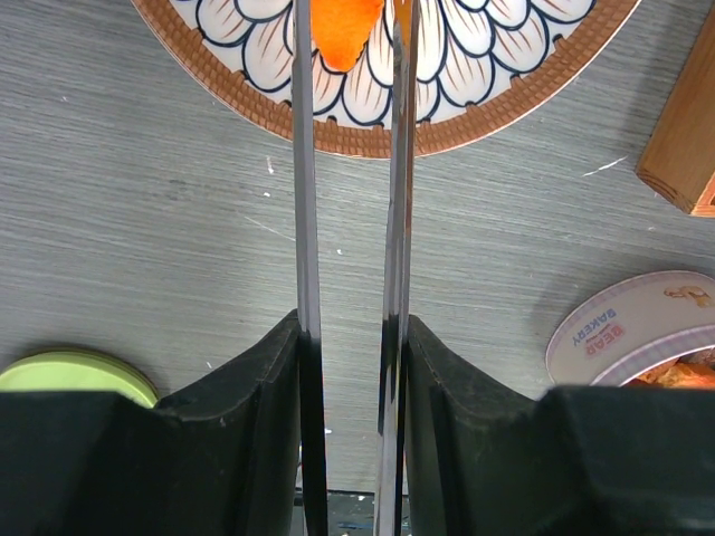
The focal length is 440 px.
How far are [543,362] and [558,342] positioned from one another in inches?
1.24

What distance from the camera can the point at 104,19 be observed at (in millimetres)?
191

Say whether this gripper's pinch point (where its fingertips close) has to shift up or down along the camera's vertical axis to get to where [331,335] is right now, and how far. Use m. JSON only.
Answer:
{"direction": "down", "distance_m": 0.030}

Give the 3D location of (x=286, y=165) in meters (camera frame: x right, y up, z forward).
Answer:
(-0.039, 0.056, 0.236)

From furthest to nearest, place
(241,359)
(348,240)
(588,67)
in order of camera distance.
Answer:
(348,240) → (588,67) → (241,359)

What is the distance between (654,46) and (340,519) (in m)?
0.488

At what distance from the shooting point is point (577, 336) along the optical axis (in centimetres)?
30.2

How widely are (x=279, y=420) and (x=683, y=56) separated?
0.255 meters

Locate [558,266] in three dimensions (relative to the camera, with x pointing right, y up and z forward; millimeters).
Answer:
(131, 2, 288)

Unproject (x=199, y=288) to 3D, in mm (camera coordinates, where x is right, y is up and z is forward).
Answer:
(-103, -12, 281)

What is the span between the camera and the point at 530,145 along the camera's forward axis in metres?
0.238

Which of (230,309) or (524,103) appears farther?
(230,309)

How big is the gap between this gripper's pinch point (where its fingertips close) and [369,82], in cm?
11.3

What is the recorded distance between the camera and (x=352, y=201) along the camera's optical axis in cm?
25.1

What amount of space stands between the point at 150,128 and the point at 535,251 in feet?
0.768

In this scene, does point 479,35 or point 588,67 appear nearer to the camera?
point 479,35

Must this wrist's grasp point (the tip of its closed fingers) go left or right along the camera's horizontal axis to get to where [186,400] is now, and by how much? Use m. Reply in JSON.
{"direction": "left", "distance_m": 0.027}

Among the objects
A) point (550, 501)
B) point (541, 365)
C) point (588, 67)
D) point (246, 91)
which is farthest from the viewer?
point (541, 365)

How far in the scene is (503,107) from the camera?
190 mm

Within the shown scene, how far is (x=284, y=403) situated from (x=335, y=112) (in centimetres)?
13.9

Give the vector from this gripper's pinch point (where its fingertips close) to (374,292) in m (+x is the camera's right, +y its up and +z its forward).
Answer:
(0.012, 0.002, 0.142)

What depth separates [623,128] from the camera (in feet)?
0.772

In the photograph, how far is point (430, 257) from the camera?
0.278 m

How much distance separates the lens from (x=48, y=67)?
0.657 feet

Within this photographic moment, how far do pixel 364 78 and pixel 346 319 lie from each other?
16.2 cm

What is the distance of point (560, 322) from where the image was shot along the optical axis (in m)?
0.319

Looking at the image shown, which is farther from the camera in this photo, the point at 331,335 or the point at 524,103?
the point at 331,335
